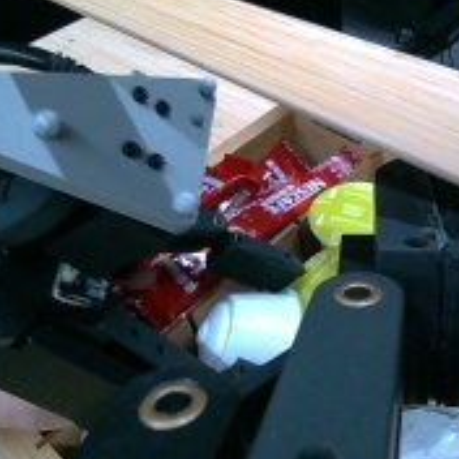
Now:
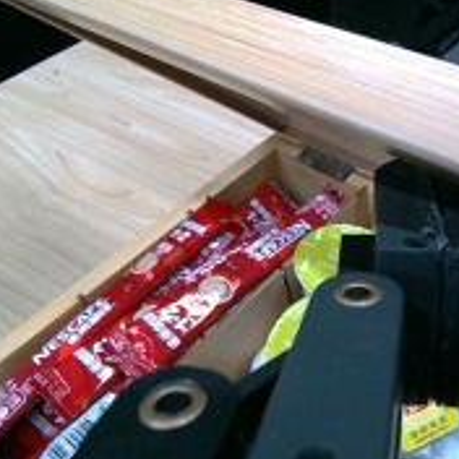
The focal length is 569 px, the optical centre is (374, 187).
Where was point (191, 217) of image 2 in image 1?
[209, 173]
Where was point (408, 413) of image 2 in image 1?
hidden
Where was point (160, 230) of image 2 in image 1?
hidden
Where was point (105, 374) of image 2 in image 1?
hidden
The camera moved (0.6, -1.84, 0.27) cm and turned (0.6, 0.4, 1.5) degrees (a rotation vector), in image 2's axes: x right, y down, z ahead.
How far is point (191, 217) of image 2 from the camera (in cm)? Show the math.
In image 1: (209, 173)
Lens distortion: small
With the camera's turn undone = (209, 173) rotated by (-0.6, -0.4, -1.5) degrees = (204, 183)
Parallax in y = 183 − 217 = -34 px
Pixels from centre = 183 − 187 = -4 px
Depth = (focal length × move down − pixels from centre × move ahead) ÷ parallax = (569 × (-1.84) − (-4) × 0.27) ÷ (-34) = (-1046.96 − (-1.08)) ÷ (-34) = -1045.88 ÷ (-34) = 30.8 cm
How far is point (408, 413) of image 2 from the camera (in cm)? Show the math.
In image 1: hidden, so can't triangulate
Depth by eye ≈ 24.0 cm
